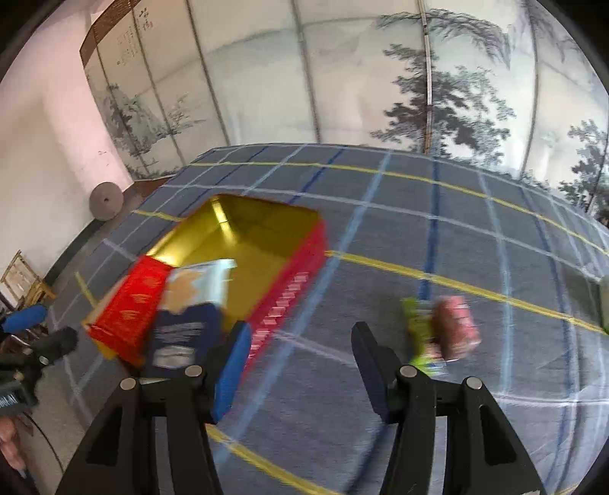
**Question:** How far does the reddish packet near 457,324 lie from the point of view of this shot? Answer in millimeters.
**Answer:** ~148 mm

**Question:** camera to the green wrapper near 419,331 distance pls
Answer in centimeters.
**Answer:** ~17 cm

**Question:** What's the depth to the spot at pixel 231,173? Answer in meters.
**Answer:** ~0.48 m

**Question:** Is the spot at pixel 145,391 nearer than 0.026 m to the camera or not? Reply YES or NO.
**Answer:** NO

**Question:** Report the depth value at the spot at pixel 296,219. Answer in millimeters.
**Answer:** ~264 mm

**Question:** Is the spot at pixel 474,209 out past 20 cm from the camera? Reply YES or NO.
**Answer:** YES

